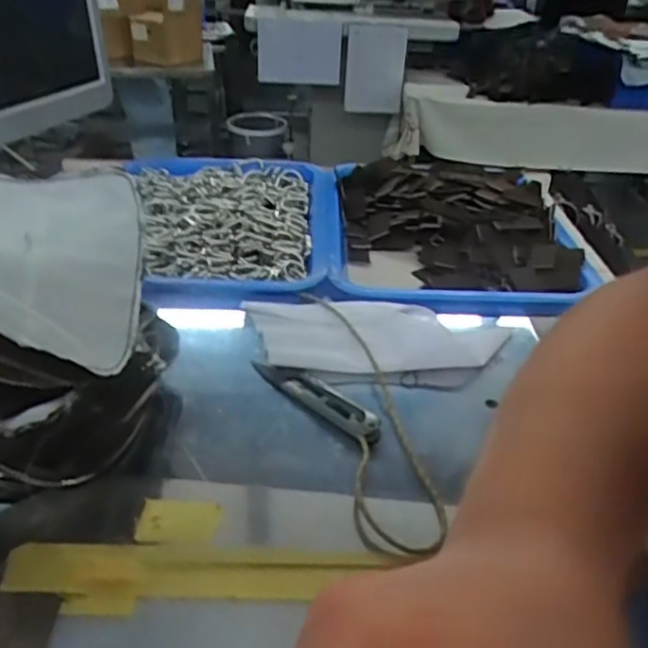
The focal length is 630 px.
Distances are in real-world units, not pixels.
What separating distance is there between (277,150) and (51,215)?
2537 mm

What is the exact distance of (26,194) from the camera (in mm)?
333

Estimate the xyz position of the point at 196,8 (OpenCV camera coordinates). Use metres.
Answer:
(-0.411, -1.011, 2.013)

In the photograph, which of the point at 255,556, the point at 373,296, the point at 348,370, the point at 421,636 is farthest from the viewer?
the point at 373,296

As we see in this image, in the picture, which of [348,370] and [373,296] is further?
[373,296]

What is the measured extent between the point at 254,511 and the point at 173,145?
106.45 inches

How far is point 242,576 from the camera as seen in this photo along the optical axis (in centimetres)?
28.6

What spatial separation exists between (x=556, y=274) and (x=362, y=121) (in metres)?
2.090

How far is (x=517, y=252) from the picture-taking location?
0.554 meters

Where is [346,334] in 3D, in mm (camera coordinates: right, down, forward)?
(16, 8, 440)

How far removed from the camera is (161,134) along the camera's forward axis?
2.718m

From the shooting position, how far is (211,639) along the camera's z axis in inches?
10.36

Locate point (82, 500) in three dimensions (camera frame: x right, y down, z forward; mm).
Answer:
(-121, 88, 314)

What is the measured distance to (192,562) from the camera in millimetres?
292

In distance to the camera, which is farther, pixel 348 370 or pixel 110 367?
pixel 348 370

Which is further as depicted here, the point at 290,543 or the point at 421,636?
the point at 290,543

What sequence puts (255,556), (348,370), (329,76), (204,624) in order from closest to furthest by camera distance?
(204,624) → (255,556) → (348,370) → (329,76)

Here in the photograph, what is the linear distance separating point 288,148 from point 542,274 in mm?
2235

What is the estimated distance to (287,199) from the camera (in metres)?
0.634

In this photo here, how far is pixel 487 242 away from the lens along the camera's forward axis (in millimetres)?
562

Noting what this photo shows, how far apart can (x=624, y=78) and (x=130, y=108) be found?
72.30 inches

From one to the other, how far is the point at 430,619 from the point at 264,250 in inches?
17.00

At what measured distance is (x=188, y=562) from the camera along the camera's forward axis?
0.956ft
